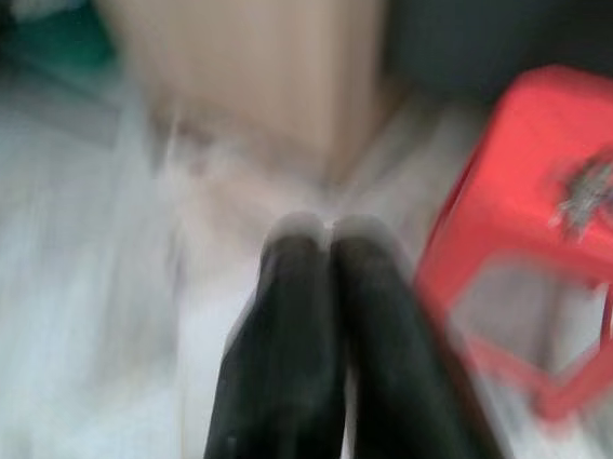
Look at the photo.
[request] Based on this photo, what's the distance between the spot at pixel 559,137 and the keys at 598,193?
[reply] 3.7 inches
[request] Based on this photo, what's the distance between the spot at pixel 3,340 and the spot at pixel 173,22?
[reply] 29.2 inches
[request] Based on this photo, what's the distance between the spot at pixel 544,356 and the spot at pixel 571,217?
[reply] 18.4 inches
